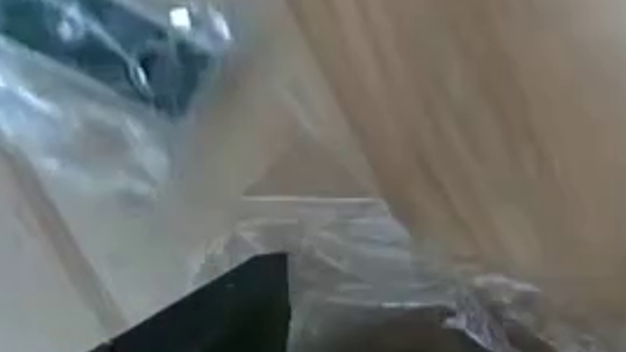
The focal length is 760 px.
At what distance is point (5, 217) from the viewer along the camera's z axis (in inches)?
4.46

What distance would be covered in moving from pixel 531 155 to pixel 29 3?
0.225 ft

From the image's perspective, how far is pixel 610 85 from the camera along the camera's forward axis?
0.094m

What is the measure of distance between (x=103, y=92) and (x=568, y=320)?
0.071 meters

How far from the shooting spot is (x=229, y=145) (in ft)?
0.344

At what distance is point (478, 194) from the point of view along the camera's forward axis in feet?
0.332

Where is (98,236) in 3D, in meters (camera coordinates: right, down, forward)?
(-0.030, 0.008, 0.112)

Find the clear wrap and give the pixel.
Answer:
[361,280]

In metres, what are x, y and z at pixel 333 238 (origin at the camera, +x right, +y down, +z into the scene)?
(0.003, 0.009, 0.106)

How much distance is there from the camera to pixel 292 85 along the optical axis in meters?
0.101

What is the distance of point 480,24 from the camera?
94mm

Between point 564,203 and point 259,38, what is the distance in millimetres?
46

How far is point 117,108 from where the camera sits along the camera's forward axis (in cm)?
10.6

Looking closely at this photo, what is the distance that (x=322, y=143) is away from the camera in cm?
10.3

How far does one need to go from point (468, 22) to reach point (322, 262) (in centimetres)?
3.9
